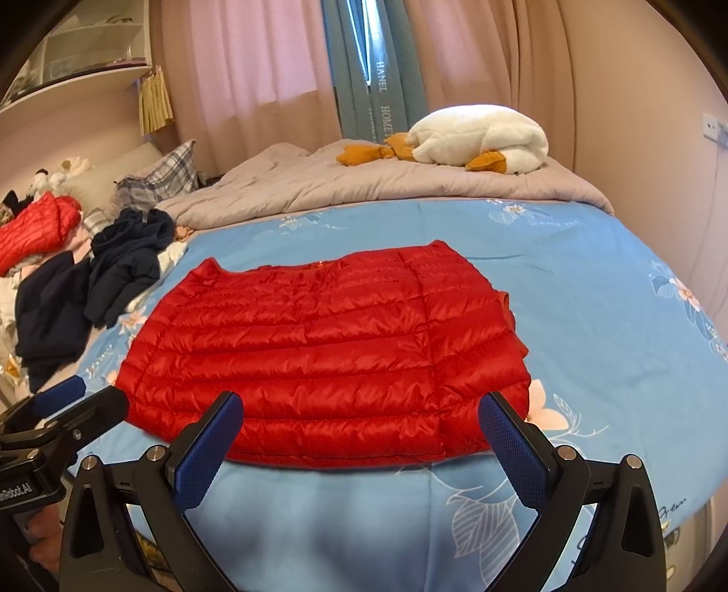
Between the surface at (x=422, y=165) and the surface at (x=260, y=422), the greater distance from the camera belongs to the surface at (x=422, y=165).
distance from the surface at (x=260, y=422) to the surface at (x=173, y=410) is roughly 10.2 cm
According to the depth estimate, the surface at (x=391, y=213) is 64.6 cm from the camera.
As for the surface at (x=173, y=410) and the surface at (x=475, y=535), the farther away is the surface at (x=173, y=410).
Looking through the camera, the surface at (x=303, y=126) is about 125.4 cm away.
